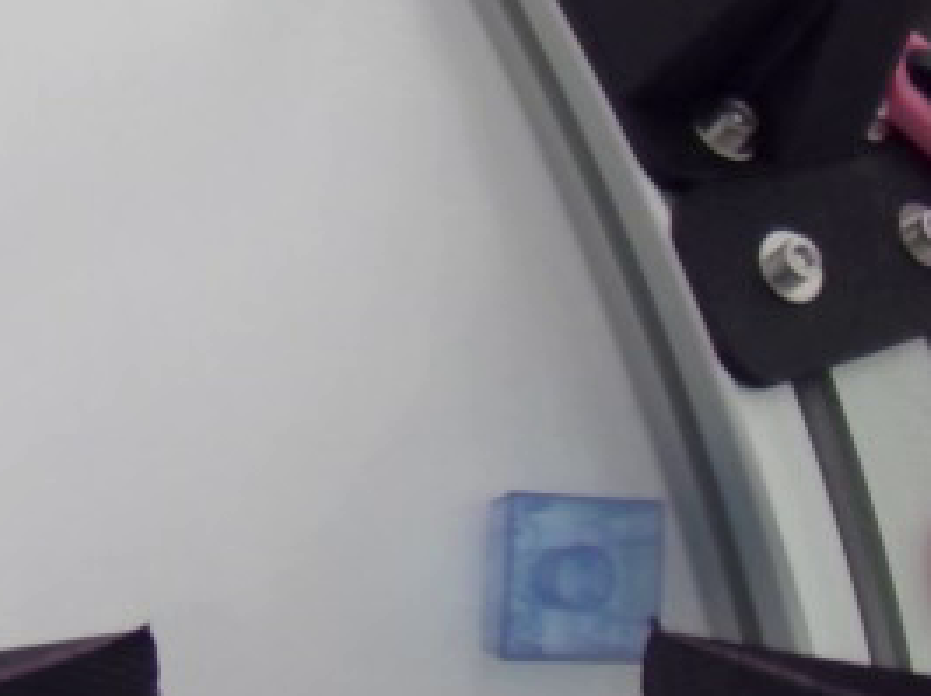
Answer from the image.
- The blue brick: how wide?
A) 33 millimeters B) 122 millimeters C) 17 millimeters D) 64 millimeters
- A) 33 millimeters
